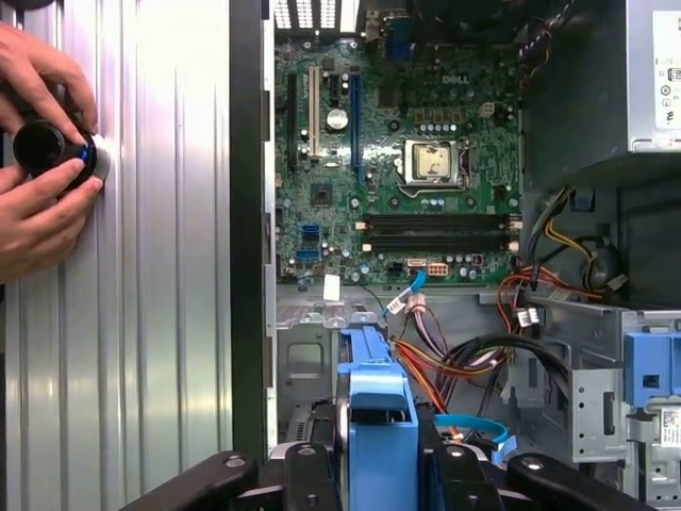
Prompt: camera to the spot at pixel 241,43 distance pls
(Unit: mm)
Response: About 256 millimeters from the camera.

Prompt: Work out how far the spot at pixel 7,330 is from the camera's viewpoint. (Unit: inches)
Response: 16.4 inches.

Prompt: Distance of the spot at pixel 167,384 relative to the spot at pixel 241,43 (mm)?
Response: My estimate is 331 millimeters.

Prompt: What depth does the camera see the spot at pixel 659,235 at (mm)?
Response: It's about 376 millimeters away.

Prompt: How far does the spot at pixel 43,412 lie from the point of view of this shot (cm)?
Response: Its depth is about 41.9 centimeters.

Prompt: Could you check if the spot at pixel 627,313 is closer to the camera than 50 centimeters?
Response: yep

